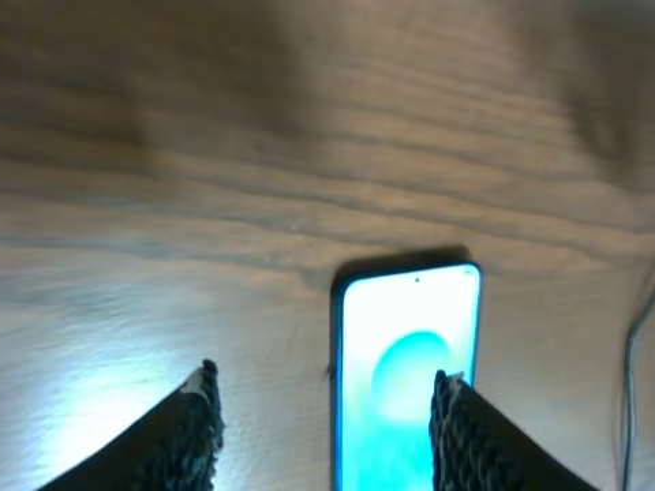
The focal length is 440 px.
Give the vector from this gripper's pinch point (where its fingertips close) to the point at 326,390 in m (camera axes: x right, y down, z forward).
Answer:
(0.000, 0.028, 0.094)

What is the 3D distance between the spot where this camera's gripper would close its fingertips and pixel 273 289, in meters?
0.079

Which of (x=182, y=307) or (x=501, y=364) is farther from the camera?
(x=501, y=364)

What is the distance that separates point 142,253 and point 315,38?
0.317ft

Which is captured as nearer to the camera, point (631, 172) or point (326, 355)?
point (326, 355)

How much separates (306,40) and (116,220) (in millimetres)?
90

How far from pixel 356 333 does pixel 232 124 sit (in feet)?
0.311

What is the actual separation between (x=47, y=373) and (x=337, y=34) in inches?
5.97

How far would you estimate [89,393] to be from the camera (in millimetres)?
145

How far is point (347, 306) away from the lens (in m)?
0.179

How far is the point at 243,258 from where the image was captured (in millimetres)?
162

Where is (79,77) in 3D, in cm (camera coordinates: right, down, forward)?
(-7.2, -4.9, 12.9)

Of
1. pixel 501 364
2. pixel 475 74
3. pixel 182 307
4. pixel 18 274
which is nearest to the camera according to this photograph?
pixel 18 274

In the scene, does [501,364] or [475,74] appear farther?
[501,364]

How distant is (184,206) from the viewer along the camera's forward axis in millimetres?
149

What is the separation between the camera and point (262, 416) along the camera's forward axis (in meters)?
0.177

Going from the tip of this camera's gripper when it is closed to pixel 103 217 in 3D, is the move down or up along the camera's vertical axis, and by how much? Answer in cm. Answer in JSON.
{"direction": "up", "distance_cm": 4.3}

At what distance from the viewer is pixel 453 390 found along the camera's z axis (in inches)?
3.56

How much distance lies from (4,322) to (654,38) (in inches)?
13.45

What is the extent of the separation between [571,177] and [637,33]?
0.305ft

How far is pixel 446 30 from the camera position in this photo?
7.30 inches

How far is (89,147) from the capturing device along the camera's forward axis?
13.3 centimetres

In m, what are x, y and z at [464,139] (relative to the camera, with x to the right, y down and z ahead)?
(0.062, -0.048, 0.200)

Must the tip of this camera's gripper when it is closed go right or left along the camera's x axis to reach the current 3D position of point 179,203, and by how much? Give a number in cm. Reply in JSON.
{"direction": "left", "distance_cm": 4.9}

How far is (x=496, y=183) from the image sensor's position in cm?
21.4

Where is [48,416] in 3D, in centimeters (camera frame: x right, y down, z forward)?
(-8.9, 5.5, 14.1)

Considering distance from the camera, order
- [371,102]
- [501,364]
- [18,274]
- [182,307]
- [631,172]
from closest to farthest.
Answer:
[18,274], [182,307], [371,102], [501,364], [631,172]
